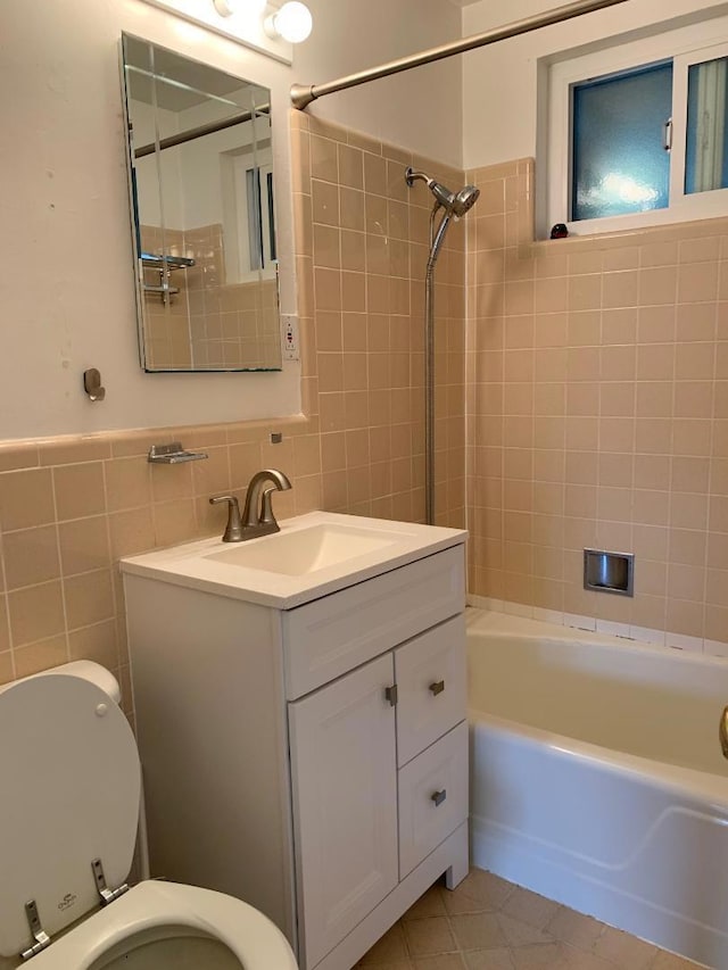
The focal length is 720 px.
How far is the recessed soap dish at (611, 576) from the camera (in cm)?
238.3
